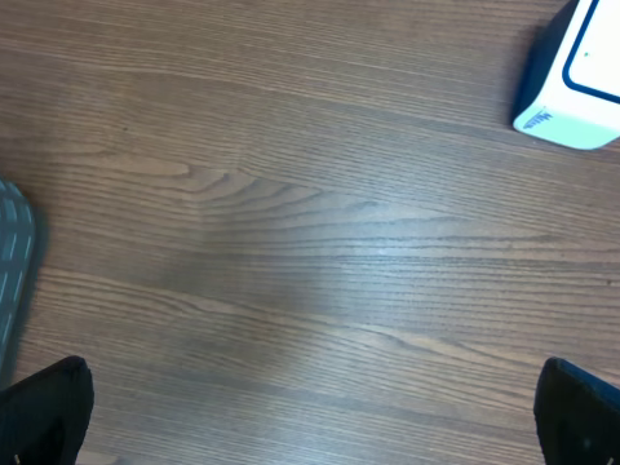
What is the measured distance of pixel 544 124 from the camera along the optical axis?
0.395m

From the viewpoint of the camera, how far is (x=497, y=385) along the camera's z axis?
40.4 cm

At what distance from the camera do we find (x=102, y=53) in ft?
1.360

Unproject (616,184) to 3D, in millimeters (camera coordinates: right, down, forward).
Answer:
(311, -49, 422)

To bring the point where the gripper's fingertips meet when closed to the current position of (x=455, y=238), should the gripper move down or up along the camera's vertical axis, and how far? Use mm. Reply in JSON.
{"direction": "up", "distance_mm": 28}

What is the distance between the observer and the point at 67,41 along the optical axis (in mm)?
414

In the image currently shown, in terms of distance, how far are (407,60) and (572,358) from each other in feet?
1.110

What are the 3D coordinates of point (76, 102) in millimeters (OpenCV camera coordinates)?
(-230, -128, 410)

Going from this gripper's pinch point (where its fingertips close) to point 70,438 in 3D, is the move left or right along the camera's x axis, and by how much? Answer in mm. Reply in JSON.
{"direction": "left", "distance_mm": 49}

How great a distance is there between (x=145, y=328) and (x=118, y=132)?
0.633 ft

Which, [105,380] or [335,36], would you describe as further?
[335,36]

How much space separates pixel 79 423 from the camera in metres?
0.090

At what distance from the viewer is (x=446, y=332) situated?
40.6 cm

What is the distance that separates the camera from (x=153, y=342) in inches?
15.63

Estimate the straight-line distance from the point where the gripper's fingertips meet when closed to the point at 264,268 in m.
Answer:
0.313

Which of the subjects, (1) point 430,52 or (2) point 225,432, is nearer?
(2) point 225,432

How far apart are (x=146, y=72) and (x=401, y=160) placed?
267mm

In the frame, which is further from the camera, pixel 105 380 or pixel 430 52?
pixel 430 52

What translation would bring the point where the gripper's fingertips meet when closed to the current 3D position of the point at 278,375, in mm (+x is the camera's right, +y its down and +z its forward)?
(-29, 102, 303)

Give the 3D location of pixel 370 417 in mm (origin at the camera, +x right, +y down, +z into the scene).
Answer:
(57, 177, 398)

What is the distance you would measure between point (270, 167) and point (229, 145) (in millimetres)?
46

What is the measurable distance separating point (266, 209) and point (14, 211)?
0.211 metres

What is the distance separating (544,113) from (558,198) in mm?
93

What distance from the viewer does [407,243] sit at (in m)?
0.411

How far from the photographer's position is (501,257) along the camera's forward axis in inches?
16.26
